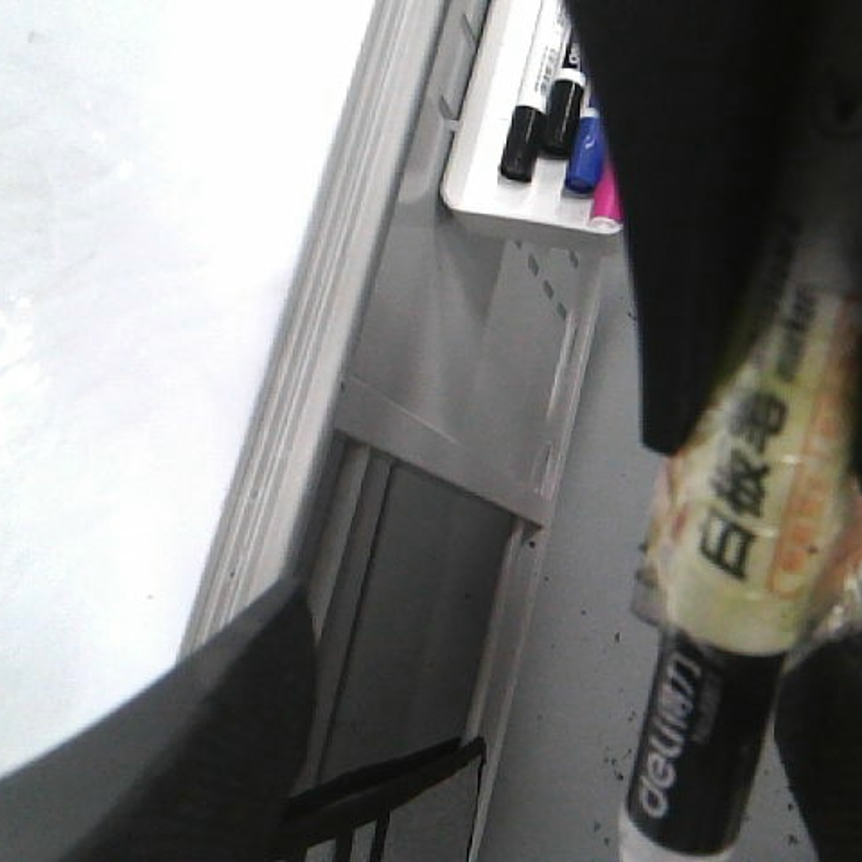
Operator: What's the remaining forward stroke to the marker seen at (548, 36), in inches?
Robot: 13.5
